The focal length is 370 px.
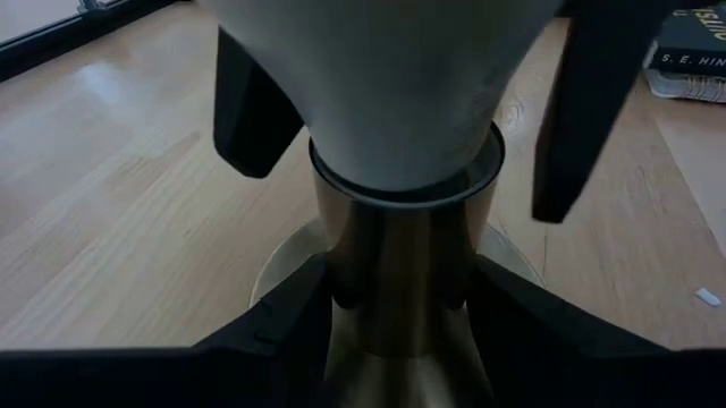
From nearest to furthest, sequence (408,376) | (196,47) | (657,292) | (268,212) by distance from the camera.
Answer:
1. (408,376)
2. (657,292)
3. (268,212)
4. (196,47)

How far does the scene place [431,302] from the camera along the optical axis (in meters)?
0.091

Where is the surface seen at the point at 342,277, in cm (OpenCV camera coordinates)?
(-0.6, 1.8, 9.3)

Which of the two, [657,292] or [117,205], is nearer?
[657,292]

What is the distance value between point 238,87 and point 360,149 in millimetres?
47

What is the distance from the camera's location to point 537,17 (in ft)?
0.156

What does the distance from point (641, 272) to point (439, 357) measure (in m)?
0.093

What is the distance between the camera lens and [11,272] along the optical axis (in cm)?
16.2

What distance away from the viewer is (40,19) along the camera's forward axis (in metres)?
0.402

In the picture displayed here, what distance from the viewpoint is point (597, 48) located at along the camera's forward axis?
6.0 cm

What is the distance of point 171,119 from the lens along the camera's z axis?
0.246 m

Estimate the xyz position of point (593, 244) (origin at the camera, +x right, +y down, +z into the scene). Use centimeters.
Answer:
(9.7, 1.6, 15.5)

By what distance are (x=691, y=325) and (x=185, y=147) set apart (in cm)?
25.4

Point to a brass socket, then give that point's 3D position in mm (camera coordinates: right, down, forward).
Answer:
(399, 288), at (8, 19, 85)

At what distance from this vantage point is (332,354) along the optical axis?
4.56 inches

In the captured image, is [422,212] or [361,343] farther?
[361,343]

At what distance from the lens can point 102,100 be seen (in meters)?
0.272

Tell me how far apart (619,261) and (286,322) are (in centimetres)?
14.4
